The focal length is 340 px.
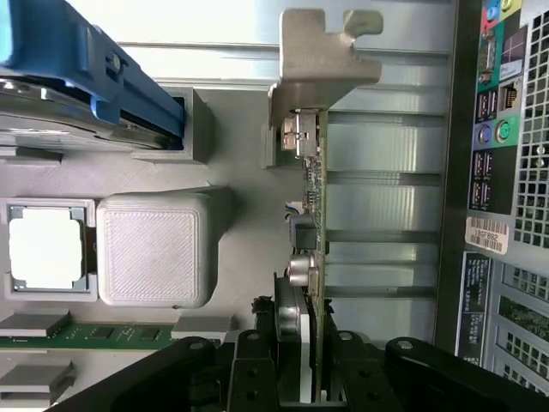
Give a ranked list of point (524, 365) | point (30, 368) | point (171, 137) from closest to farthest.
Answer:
point (171, 137) → point (524, 365) → point (30, 368)

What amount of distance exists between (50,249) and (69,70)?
17.4 cm

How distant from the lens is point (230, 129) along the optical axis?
0.715ft

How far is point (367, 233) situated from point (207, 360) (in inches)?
6.31

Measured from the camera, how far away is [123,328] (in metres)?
0.220

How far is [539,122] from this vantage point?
0.523ft

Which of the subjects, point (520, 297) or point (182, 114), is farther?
point (520, 297)

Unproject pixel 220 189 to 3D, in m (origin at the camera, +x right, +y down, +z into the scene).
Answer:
(-0.032, -0.013, 0.202)

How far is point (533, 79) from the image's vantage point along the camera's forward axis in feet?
0.537

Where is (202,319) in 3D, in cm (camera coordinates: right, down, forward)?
(-4.7, 7.3, 22.3)

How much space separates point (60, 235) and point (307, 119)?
17.6cm

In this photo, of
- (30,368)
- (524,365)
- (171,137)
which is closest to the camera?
(171,137)

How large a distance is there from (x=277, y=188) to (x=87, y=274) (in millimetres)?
133

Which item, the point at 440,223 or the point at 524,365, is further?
the point at 440,223

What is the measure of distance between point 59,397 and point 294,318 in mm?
204

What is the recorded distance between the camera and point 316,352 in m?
0.115

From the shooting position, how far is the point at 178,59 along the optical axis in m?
0.217

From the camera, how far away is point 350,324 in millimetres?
237

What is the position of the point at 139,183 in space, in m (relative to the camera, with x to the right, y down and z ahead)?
(-0.088, -0.018, 0.220)

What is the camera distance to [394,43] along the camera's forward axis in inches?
8.55

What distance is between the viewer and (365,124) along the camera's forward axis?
22.3cm

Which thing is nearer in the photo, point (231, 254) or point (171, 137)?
point (171, 137)

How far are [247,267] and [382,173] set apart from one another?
0.361 feet
